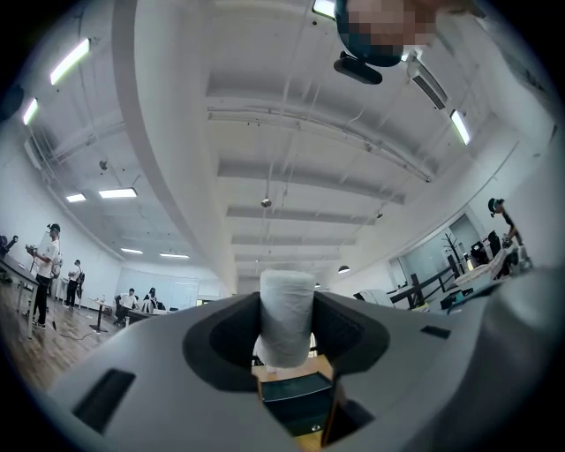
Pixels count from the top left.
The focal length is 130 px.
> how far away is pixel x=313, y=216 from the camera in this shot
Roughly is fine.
The camera is 409 cm from pixel x=313, y=216.
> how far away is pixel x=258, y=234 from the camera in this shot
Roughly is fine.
The camera is 472 cm from pixel x=258, y=234.
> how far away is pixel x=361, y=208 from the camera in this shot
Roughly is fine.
The camera is 388 cm from pixel x=361, y=208.
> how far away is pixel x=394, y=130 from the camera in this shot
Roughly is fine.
The camera is 171 cm from pixel x=394, y=130.
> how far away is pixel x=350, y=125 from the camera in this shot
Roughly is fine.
The camera is 172 cm from pixel x=350, y=125.
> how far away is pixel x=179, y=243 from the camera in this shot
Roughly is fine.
The camera is 442 cm from pixel x=179, y=243.
